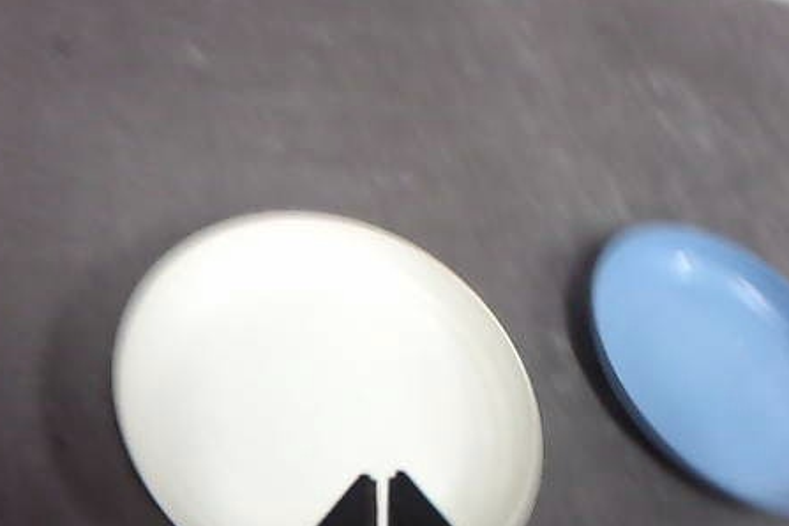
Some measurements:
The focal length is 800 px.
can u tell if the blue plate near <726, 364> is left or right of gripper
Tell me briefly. Easy: right.
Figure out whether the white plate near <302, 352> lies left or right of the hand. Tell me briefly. The white plate near <302, 352>? left.
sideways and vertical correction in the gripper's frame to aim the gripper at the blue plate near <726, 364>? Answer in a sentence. Go 21.5 centimetres right and 14.3 centimetres down.
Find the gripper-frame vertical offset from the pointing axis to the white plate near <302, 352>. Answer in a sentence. Move 9.1 centimetres down.
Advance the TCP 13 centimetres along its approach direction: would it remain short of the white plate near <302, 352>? yes
